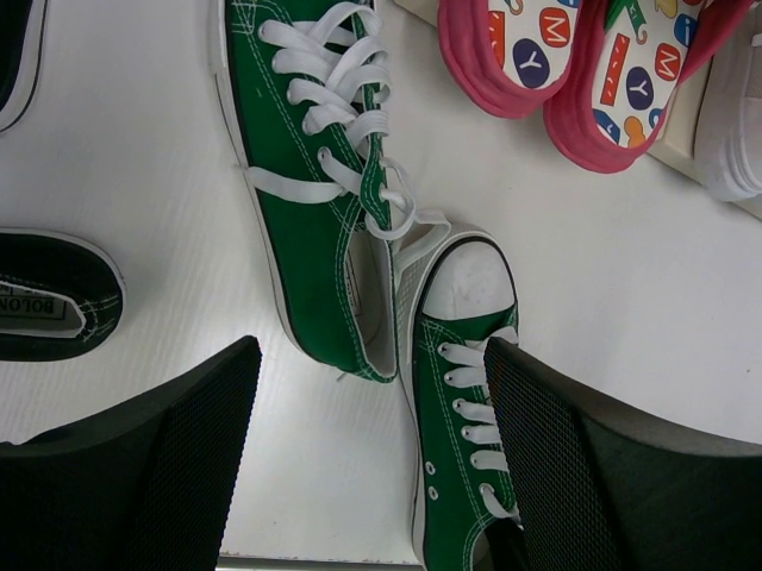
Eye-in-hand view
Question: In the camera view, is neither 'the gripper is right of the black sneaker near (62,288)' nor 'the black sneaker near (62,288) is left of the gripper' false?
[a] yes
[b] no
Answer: [a]

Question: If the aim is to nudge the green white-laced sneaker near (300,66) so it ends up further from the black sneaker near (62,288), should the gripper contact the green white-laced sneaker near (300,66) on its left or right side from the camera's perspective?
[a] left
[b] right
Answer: [a]

